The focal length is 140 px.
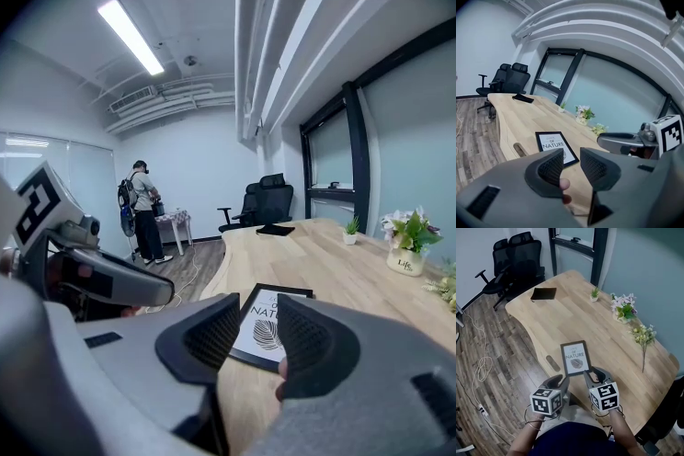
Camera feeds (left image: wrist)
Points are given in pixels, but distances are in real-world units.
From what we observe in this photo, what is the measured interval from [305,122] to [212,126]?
186.9 centimetres

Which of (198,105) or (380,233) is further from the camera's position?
(198,105)

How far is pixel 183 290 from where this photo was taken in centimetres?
155.2

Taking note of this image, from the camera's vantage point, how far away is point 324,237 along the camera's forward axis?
557mm

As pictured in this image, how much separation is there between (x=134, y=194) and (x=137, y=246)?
5.362 ft

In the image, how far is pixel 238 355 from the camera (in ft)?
0.614

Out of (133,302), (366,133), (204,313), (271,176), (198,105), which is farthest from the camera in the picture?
(198,105)

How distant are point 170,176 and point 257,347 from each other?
123.13 inches

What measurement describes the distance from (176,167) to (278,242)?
9.149 ft

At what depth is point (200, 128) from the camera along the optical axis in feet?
8.125

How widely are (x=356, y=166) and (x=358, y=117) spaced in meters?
0.364

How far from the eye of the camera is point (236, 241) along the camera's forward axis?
0.749 m

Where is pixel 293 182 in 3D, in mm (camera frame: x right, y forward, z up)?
(824, 1584, 591)

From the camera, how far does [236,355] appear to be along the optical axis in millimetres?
188

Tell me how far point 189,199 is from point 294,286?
2.795m

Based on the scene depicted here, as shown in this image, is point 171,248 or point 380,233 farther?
point 171,248

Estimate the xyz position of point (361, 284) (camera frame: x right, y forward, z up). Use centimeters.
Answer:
(34.0, 24.2, -15.2)

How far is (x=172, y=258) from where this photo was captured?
247.7 centimetres

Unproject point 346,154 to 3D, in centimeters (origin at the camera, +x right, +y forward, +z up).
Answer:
(97.9, 83.2, 64.2)

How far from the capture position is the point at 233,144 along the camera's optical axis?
249.6 centimetres

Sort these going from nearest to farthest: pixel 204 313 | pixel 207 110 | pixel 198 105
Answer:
pixel 204 313
pixel 198 105
pixel 207 110

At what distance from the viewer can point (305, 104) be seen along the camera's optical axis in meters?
0.898

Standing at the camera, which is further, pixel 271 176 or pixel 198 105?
pixel 198 105
